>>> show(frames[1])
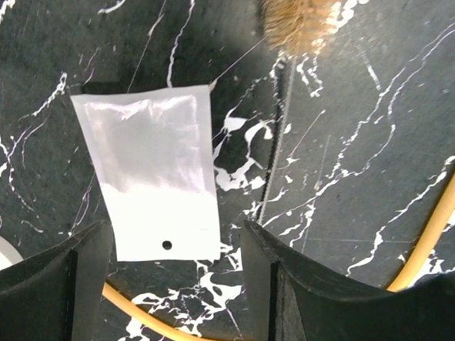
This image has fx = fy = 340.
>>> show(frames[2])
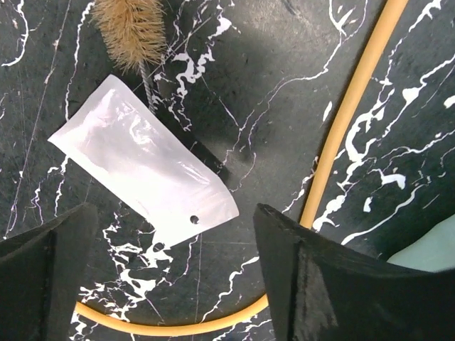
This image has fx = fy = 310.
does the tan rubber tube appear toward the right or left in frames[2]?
right

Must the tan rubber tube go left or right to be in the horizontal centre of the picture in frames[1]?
left

